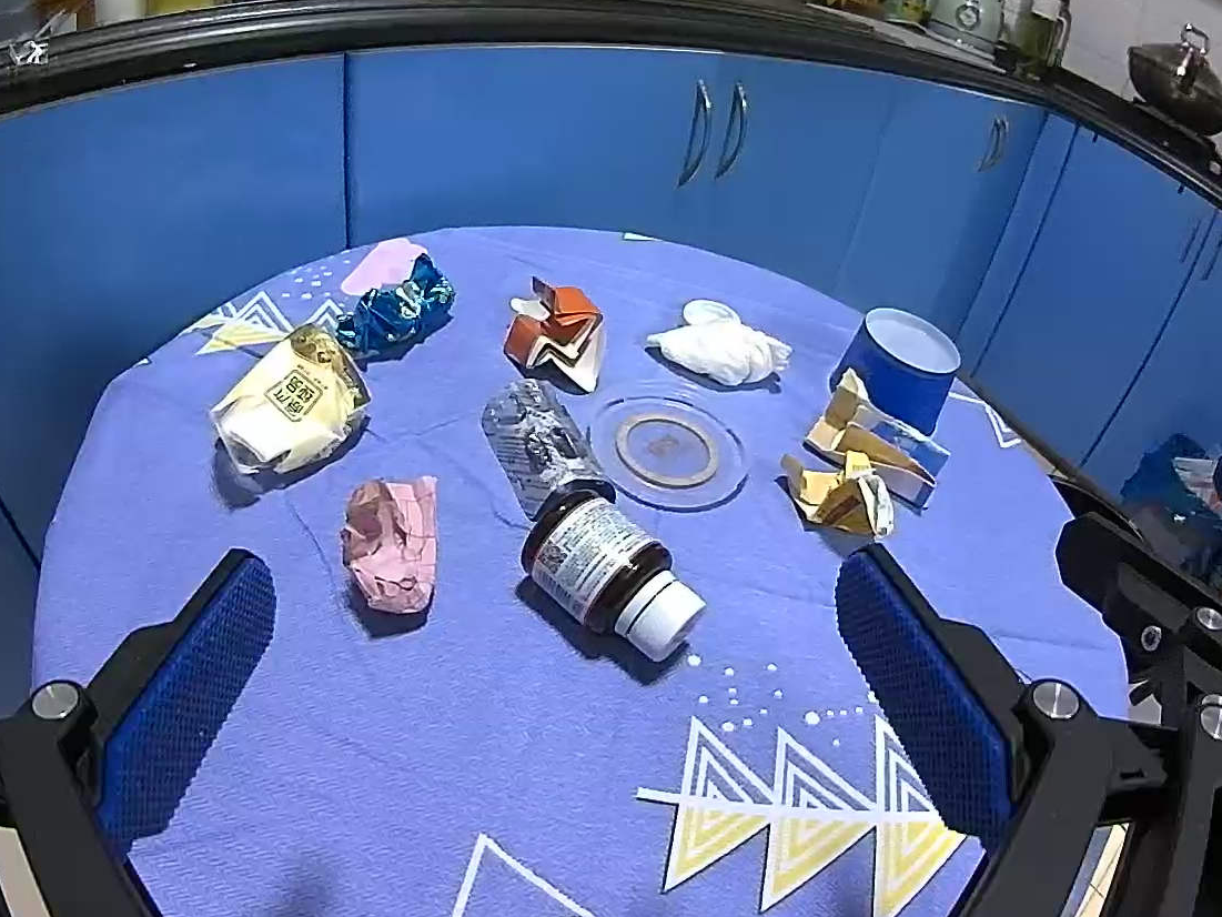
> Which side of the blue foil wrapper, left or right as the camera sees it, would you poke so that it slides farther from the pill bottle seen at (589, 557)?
right
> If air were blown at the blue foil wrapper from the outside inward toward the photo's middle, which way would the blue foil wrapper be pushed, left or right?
right
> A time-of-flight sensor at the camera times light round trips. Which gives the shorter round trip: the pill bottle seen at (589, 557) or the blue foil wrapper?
the pill bottle
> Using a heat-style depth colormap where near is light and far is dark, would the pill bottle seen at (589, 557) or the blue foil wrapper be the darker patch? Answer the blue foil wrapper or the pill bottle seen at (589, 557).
the blue foil wrapper
